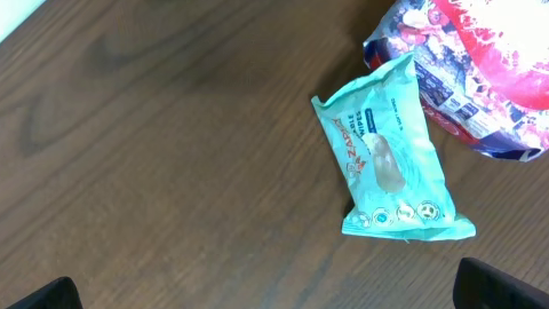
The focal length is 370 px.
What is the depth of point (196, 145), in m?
0.303
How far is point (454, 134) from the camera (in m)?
0.269
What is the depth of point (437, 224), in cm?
23.6
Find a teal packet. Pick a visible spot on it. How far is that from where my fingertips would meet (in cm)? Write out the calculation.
Where the fingertips would meet: pixel (255, 301), depth: about 9.5 cm
Teal packet: pixel (372, 117), depth: about 25.1 cm
Forward = object depth - fingertip depth = 25.1 - 9.5 = 15.6 cm
Right of the fingertips: about 7.9 cm
Down from the fingertips: about -6.7 cm
Distance = sqrt(forward^2 + right^2 + down^2) = sqrt(15.6^2 + 7.9^2 + (-6.7)^2) = 18.7 cm
